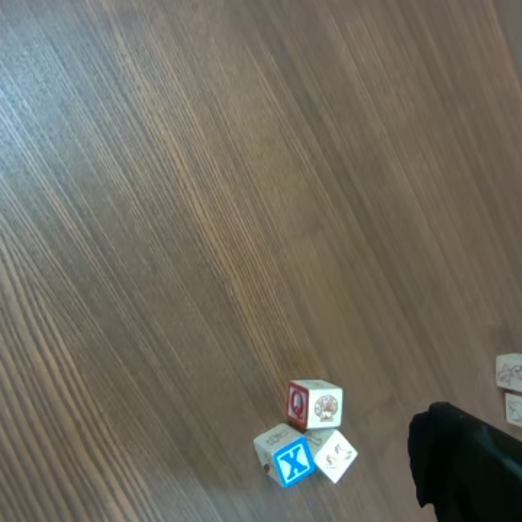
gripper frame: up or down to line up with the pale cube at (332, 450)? down
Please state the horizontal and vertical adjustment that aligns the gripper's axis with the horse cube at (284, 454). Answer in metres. 0.065 metres to the right, 0.203 metres down
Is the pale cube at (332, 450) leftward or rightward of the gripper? right
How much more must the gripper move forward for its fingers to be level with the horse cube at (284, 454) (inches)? 6.8 inches
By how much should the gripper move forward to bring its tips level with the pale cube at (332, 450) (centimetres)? 18.6 centimetres
